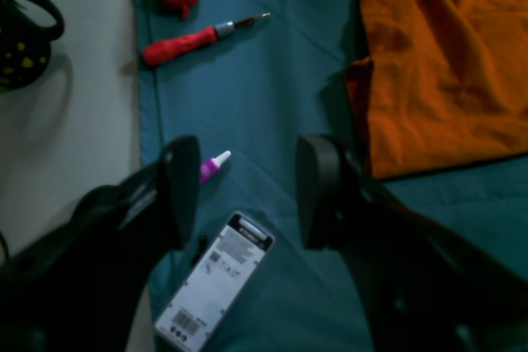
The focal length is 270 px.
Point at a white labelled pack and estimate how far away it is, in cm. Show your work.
Position in the image: (215, 288)
Opposite edges: (192, 268), (236, 298)
Span in the image = √((236 − 192)² + (298 − 268)²) = 53 px
Actual span ≈ 4.8 cm
Distance from the camera = focal length × actual span / span in the image = 270 × 4.8 / 53 = 24.5 cm
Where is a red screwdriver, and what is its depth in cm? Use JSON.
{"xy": [198, 38], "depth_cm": 27.7}
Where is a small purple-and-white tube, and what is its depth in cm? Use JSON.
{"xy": [213, 164], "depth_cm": 25.9}
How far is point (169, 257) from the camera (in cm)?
26.4
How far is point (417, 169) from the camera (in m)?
0.251
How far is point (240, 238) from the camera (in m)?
0.246
